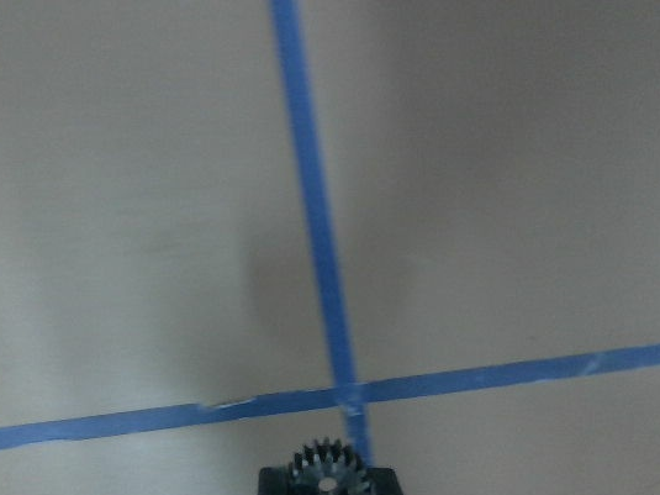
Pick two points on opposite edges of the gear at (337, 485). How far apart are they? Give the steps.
Physical span ≈ 2.0 cm
Endpoints: (289, 485), (369, 485)
Span in the image = 369 − 289 = 80 px
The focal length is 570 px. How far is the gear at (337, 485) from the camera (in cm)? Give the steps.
Distance = focal length × physical span / span in the image = 570 × 2.0 / 80 = 14.2 cm
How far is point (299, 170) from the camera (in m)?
0.22
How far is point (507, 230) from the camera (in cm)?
23.0
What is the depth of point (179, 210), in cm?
22.5
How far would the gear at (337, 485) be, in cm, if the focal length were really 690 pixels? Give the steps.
Distance = focal length × physical span / span in the image = 690 × 2.0 / 80 = 17.2 cm
